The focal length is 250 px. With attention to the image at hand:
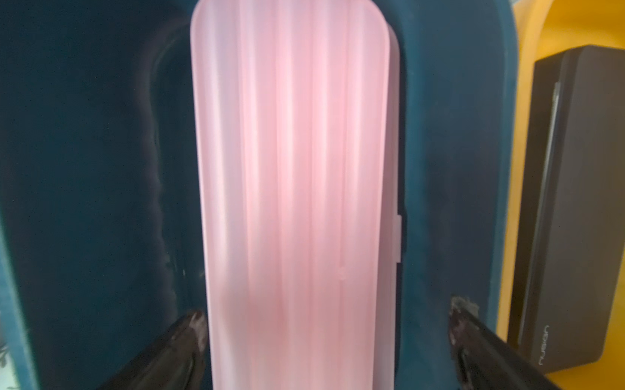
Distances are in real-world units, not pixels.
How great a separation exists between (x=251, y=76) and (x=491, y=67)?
3.61 inches

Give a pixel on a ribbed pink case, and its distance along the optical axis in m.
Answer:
[294, 179], 0.102 m

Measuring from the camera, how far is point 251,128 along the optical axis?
0.319 feet

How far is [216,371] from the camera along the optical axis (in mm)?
117

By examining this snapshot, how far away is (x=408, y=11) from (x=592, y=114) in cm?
13.0

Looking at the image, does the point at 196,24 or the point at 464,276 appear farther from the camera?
the point at 464,276

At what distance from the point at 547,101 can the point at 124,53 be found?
221 mm

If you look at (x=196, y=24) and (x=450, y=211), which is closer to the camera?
(x=196, y=24)

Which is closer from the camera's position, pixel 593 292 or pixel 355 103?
pixel 355 103

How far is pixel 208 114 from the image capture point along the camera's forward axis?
0.311 feet

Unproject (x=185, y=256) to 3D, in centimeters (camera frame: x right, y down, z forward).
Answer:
(-6.9, 3.1, 14.3)

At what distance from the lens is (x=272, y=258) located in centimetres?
10.9

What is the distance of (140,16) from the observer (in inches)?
4.11

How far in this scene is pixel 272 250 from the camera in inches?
4.25

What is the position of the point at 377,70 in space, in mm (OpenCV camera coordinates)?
(27, -48, 99)

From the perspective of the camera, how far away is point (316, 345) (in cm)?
11.8

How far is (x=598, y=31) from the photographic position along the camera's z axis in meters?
0.132

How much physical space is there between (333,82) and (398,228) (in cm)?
8.2

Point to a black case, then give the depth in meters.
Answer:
(585, 203), 0.148 meters

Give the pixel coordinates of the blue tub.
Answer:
[68,155]
